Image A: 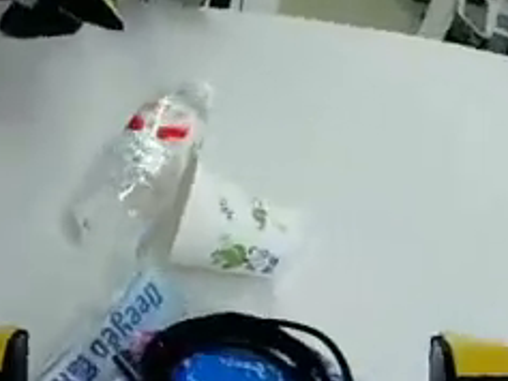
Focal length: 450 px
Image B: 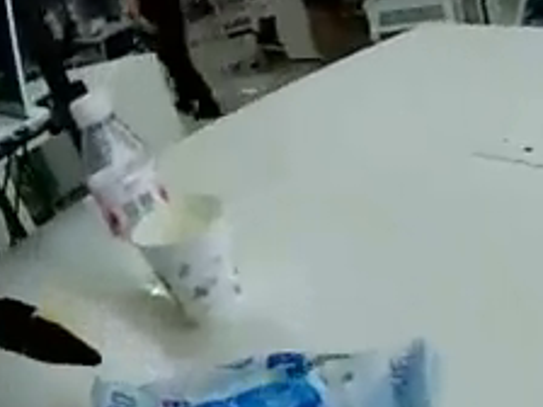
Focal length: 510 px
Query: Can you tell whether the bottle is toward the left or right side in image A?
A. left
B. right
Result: A. left
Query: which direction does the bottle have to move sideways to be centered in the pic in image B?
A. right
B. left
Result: A. right
